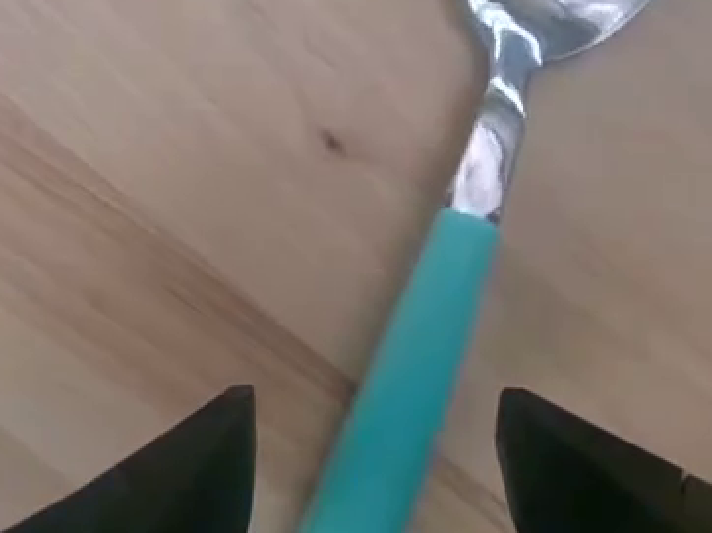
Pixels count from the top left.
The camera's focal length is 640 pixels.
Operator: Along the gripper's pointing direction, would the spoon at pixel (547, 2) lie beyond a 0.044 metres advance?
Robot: no
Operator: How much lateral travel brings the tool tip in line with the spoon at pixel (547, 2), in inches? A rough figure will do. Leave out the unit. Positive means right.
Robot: 1
